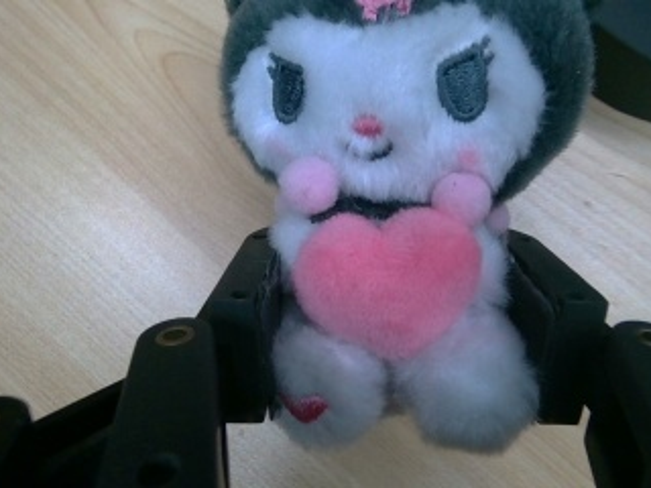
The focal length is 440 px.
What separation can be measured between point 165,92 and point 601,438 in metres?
0.17

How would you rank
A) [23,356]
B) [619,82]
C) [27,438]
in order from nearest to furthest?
[27,438], [619,82], [23,356]

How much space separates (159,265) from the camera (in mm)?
164

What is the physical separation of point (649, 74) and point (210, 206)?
0.502 ft

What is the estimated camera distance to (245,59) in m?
0.07

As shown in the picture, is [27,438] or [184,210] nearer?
[27,438]

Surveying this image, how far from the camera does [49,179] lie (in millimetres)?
170

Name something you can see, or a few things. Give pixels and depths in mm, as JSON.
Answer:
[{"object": "plush toy", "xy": [393, 204], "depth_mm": 72}, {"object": "pink heart", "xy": [387, 279], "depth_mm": 62}]

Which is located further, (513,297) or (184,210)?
(184,210)

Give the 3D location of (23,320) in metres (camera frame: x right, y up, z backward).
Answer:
(-0.109, -0.028, -0.166)

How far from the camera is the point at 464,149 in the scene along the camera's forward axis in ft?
0.22

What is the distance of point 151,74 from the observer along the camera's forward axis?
17.1 centimetres

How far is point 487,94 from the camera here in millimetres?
64

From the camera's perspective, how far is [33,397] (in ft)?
0.54

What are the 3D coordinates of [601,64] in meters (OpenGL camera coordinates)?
(0.093, 0.061, -0.142)

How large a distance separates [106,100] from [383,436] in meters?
0.16

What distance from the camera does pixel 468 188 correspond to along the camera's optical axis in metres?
0.07

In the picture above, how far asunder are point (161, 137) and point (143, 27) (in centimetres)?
4.4
